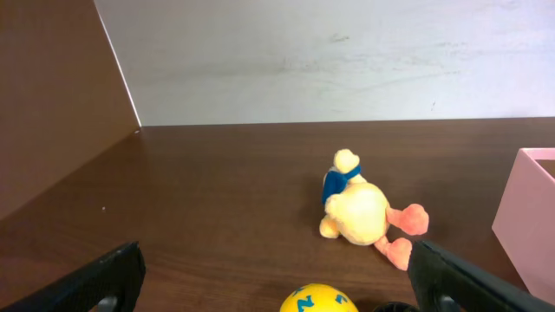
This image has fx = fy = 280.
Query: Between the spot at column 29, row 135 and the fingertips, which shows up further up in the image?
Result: the spot at column 29, row 135
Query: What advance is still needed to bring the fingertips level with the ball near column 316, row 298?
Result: around 6.4 centimeters
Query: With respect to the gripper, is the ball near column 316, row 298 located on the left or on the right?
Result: right
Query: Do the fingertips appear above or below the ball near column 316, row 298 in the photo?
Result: above
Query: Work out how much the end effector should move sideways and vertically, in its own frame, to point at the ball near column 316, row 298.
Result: 2.8 centimeters right, 10.6 centimeters down
